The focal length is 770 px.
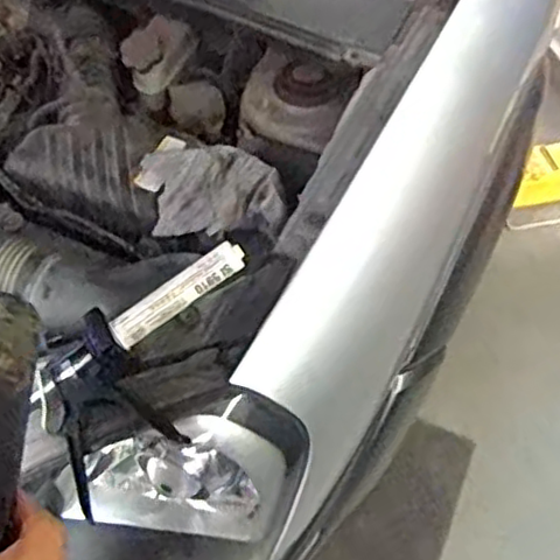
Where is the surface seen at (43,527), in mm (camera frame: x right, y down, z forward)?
(-173, 182, 555)

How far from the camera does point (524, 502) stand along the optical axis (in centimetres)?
200.3

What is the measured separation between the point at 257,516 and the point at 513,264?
1.61 meters

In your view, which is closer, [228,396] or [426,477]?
[228,396]

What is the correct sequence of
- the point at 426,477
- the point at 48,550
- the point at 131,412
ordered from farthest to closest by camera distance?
1. the point at 426,477
2. the point at 131,412
3. the point at 48,550

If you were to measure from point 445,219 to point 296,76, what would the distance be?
0.31m

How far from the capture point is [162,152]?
3.323 ft

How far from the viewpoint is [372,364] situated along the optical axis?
95.5 cm

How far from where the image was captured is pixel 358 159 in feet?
2.83

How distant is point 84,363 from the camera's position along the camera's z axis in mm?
762

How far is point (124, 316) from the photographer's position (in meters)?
0.75

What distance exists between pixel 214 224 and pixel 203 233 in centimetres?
1.8

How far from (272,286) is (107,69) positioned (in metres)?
0.52

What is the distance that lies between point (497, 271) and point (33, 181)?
5.002ft

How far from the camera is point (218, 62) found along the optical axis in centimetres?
116.7

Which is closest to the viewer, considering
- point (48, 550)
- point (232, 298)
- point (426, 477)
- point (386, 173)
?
point (48, 550)

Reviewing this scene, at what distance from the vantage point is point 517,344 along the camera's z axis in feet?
7.03

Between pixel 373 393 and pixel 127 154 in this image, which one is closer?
pixel 373 393

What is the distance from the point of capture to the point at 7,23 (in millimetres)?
1253

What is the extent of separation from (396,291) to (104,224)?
1.289ft

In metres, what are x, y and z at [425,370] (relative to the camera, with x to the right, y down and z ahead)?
(0.191, 0.120, 1.030)

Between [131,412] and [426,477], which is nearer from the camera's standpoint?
[131,412]

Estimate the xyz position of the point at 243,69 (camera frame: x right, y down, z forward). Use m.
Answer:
(-0.056, -0.317, 1.174)
